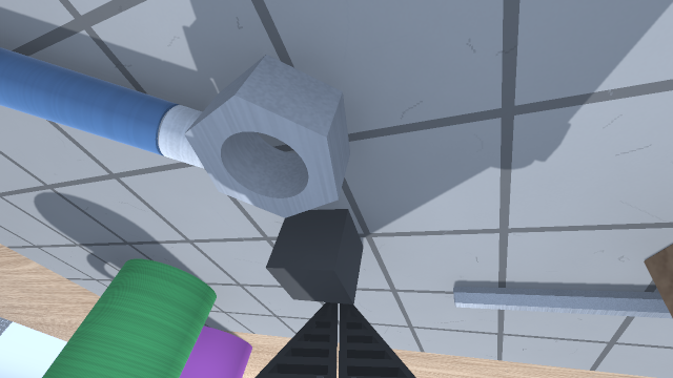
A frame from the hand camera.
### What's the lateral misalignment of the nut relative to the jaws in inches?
0.5 inches left.

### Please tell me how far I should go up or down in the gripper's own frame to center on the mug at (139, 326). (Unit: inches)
1.8 inches down.

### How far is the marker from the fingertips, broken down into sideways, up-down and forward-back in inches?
2.7 inches left, 3.5 inches up, 0.4 inches back.

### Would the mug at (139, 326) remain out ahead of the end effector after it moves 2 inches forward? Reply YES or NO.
NO.

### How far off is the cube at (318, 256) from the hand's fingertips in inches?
Approx. 1.5 inches.

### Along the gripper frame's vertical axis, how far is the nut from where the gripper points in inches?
3.6 inches up.

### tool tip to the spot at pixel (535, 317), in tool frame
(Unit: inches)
4.0 inches right, 0.9 inches down, 0.6 inches forward.

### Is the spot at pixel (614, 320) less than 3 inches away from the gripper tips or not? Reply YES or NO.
NO.

